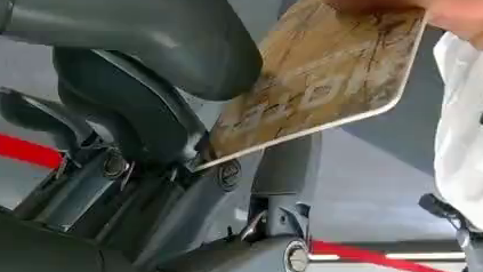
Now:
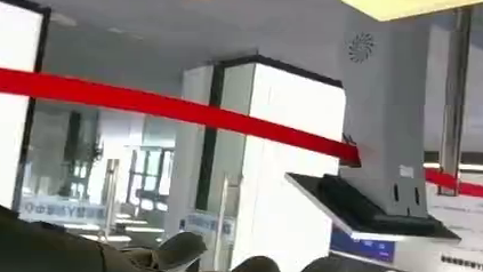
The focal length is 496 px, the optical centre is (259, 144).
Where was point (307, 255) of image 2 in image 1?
out of view
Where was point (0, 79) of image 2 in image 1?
out of view
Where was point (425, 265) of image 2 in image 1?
out of view
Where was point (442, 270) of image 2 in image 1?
out of view
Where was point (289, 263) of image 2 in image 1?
out of view
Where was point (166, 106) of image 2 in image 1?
out of view
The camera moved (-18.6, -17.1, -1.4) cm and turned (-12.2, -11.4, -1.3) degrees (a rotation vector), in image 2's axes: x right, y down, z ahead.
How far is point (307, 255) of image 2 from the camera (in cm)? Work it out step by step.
In image 1: out of view, so can't triangulate
Depth ≈ 389.6 cm
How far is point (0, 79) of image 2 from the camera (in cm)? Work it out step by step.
In image 1: out of view, so can't triangulate
Depth ≈ 92.4 cm
